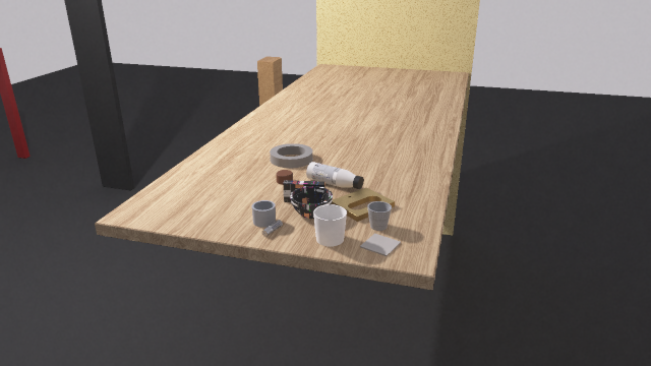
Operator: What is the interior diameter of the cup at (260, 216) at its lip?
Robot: 40mm.
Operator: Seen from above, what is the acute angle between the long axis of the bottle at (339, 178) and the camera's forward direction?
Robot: 58°.
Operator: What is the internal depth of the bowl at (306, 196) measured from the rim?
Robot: 38mm.
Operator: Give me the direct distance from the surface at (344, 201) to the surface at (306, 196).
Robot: 82mm.
